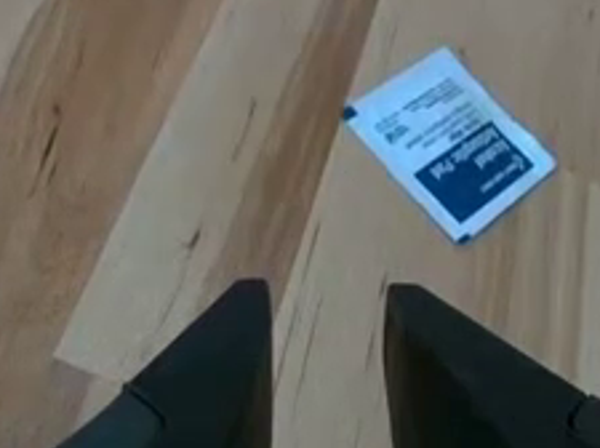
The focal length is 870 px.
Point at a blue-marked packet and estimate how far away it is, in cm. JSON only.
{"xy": [462, 158], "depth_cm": 25.0}
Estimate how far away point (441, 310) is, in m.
0.097
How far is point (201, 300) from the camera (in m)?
0.203
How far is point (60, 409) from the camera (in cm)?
18.1
